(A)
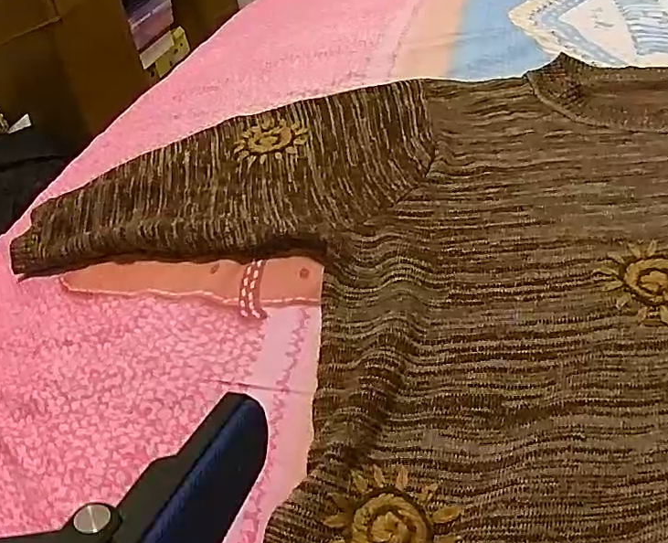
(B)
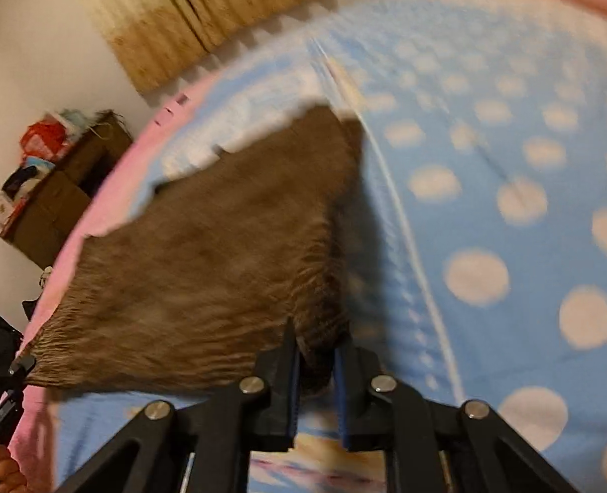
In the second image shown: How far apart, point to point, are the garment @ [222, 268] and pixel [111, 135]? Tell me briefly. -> ~226.1 centimetres
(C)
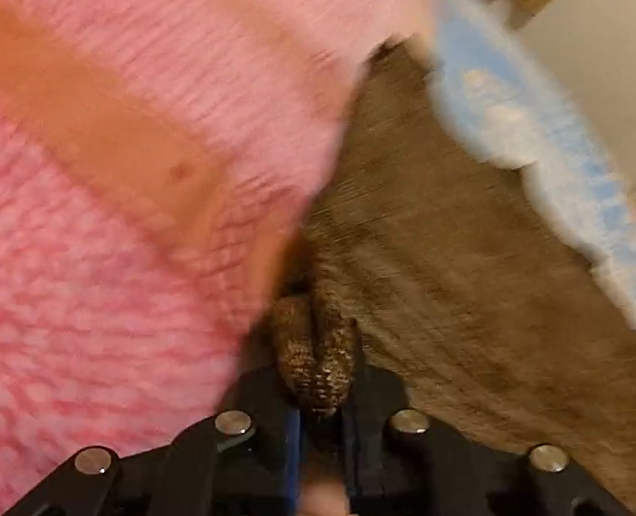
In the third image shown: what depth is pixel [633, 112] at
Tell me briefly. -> I'd estimate 186.4 centimetres.
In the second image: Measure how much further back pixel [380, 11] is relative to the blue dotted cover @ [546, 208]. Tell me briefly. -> Just about 50.6 centimetres.
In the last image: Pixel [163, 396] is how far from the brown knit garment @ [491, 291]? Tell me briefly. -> Close to 15.8 centimetres.
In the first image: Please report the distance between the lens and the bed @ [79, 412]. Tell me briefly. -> Approximately 25.0 centimetres.
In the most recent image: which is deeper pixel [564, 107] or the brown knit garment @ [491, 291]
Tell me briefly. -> Pixel [564, 107] is further.
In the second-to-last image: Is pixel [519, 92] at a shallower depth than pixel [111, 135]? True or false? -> true
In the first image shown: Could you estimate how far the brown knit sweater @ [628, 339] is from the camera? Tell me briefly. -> The camera is 20.4 centimetres from the brown knit sweater @ [628, 339].
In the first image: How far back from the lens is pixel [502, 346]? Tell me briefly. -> The depth is 22.1 centimetres.
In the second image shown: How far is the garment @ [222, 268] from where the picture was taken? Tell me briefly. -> Maybe 19.0 centimetres.
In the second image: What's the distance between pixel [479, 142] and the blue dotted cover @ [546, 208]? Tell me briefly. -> Close to 7.3 centimetres.
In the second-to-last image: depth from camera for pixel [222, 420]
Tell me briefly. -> About 6.2 centimetres from the camera.
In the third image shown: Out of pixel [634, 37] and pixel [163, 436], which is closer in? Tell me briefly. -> It's pixel [163, 436].
